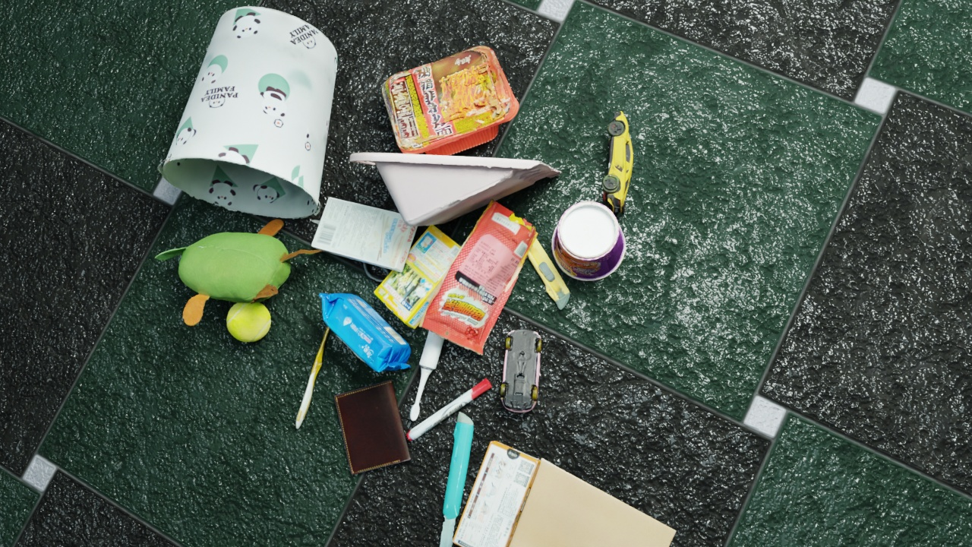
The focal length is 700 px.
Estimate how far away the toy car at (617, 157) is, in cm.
102.7
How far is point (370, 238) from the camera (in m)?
1.091
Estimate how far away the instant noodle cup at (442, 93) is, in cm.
106.1
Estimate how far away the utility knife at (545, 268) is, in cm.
105.1
